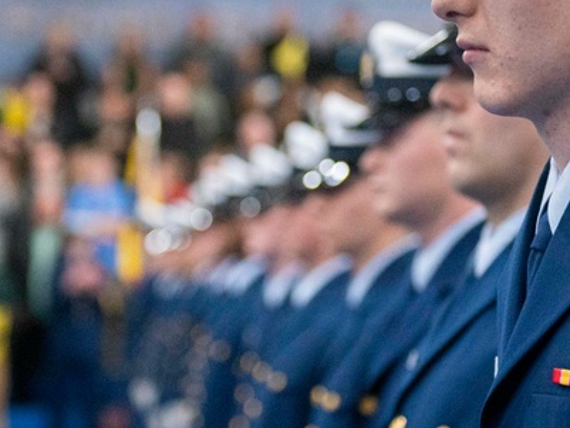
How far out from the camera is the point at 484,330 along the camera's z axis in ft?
6.83

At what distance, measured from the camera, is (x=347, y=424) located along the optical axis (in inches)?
115

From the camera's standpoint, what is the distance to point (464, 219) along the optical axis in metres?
2.84

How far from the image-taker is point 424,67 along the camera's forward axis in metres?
3.11

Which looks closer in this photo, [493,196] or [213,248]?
[493,196]

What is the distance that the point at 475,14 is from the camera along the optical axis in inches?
57.6

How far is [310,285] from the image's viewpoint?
4150 millimetres

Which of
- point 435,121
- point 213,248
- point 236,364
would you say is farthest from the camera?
point 213,248

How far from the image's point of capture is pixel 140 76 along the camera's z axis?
43.8 feet

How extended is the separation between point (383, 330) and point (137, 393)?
611 cm

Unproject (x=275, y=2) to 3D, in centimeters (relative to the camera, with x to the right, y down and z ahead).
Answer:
(-11, -227, 1550)

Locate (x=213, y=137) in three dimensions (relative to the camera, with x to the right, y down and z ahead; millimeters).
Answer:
(-626, -675, 12725)

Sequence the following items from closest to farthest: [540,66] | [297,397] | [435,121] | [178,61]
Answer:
[540,66], [435,121], [297,397], [178,61]

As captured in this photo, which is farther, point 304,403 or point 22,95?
point 22,95

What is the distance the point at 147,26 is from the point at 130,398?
5774 mm

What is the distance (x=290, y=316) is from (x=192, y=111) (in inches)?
347

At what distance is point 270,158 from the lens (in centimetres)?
612

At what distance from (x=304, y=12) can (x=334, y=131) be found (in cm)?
1174

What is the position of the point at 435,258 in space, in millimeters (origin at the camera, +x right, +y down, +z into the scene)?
(285, 83, 2762)

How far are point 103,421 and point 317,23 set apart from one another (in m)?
5.75

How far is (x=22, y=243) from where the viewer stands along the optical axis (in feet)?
37.9

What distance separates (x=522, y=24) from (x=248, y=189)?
17.3 ft

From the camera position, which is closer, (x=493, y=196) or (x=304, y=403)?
(x=493, y=196)
